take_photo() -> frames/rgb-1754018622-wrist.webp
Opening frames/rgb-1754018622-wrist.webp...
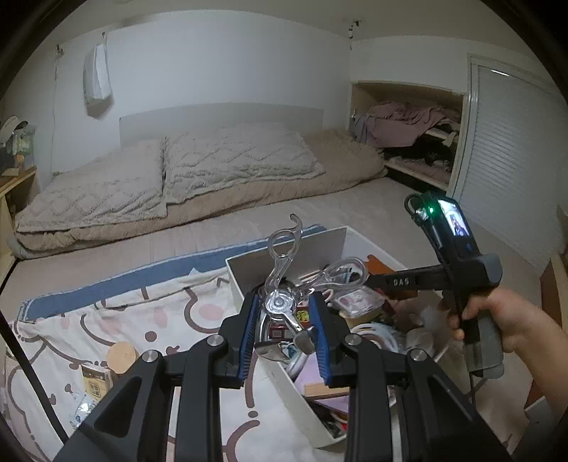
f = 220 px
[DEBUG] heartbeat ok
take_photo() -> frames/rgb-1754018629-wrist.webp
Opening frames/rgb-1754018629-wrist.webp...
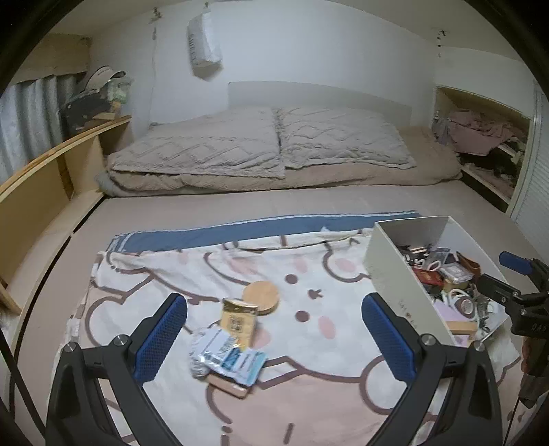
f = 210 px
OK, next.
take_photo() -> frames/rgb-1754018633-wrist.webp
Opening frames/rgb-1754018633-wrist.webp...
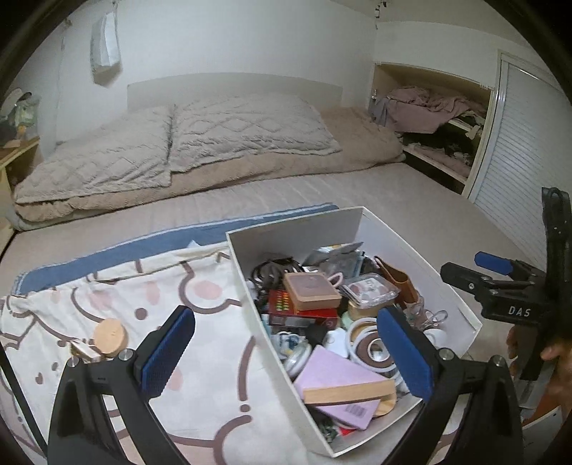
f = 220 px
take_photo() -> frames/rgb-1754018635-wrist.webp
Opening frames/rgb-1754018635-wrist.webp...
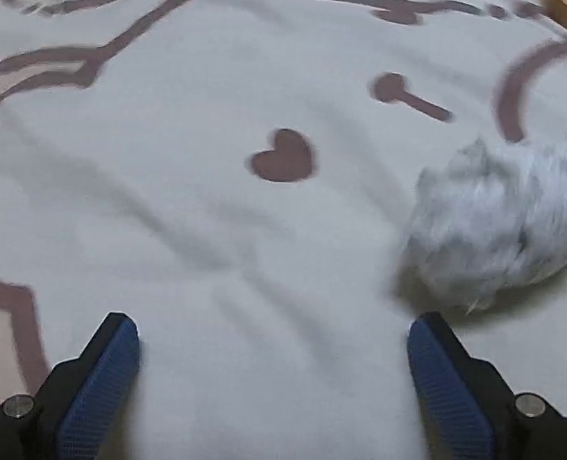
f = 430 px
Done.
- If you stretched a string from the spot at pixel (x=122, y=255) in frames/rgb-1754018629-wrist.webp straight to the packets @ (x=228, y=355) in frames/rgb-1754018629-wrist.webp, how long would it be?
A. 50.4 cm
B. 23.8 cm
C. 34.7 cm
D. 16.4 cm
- C
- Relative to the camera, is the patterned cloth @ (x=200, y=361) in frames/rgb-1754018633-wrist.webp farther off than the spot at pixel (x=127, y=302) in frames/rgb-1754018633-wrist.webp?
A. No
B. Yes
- A
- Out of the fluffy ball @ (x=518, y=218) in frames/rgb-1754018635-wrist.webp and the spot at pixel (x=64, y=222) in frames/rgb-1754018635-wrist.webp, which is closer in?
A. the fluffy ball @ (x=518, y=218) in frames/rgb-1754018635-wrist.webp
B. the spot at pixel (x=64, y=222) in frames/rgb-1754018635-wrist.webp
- A
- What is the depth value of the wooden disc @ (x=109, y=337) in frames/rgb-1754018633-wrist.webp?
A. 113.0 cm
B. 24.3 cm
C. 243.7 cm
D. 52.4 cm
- B
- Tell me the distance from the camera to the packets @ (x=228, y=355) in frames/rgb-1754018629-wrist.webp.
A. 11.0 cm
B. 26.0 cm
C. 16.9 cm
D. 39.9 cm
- B
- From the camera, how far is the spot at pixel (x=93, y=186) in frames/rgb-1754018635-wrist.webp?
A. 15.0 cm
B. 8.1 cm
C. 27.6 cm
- A
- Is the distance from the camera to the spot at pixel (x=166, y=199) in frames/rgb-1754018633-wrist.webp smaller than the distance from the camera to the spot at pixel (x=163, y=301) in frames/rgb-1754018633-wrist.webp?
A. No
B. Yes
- A
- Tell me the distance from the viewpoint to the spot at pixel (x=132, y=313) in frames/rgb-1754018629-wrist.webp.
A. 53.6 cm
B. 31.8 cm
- B
